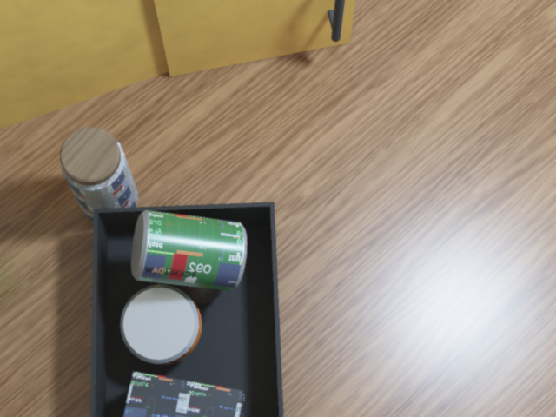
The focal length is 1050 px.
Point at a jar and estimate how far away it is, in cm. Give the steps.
Location: (97, 171)
Endpoints: (67, 182), (126, 160)
Span in the image = √((126 - 67)² + (182 - 160)²) = 63 px
Actual span ≈ 6.6 cm
Depth = focal length × actual span / span in the image = 1050 × 6.6 / 63 = 110.0 cm
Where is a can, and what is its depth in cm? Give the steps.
Location: (188, 250)
Endpoints: (133, 244), (245, 258)
Span in the image = √((245 - 133)² + (258 - 244)²) = 113 px
Actual span ≈ 12.0 cm
Depth = focal length × actual span / span in the image = 1050 × 12.0 / 113 = 111.5 cm
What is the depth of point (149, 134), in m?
1.274
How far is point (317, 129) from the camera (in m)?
1.276
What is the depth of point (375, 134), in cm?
127.4
